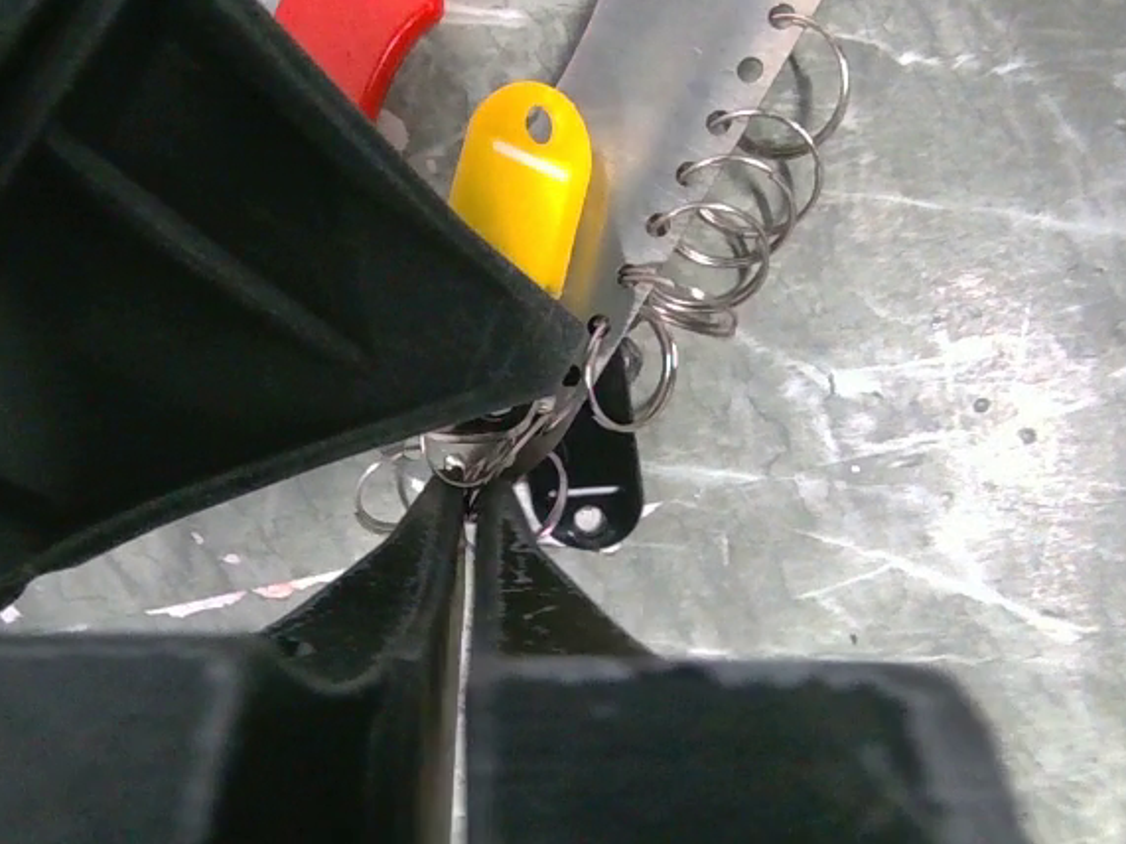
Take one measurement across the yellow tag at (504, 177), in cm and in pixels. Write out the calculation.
Physical size ≈ 2.1 cm
Endpoints: (459, 166), (587, 199)
Apparent size = sqrt((587 - 459)^2 + (199 - 166)^2) = 132 px
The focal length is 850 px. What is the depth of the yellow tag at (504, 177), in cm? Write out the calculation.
Distance = focal length * physical size / apparent size = 850 * 2.1 / 132 = 13.5 cm
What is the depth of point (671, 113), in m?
0.156
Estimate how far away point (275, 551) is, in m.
0.182
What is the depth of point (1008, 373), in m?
0.152
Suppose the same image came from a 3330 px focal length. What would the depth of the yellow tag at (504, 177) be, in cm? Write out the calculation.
Distance = focal length * physical size / apparent size = 3330 * 2.1 / 132 = 53.0 cm
